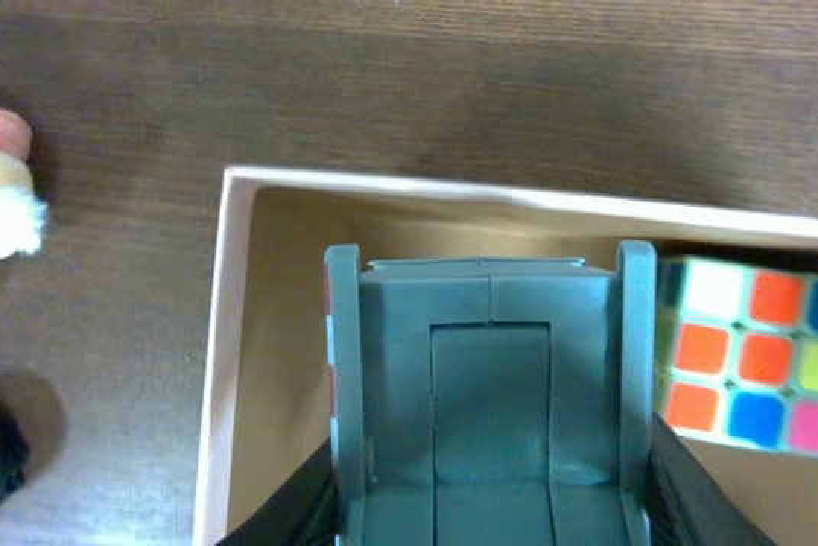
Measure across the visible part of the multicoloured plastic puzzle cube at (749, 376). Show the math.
True size ~ 5.5 cm
Endpoints: (740, 445), (765, 270)
Size in the image = sqrt((765 - 740)**2 + (445 - 270)**2) = 177 px
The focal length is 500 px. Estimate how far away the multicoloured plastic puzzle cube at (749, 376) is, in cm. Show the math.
Depth = focal length * true size / size in the image = 500 * 5.5 / 177 = 15.5 cm
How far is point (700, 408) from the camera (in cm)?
15.5
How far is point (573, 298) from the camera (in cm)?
7.7
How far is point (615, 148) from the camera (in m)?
0.211
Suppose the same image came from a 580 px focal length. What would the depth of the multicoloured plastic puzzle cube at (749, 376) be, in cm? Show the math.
Depth = focal length * true size / size in the image = 580 * 5.5 / 177 = 18.0 cm
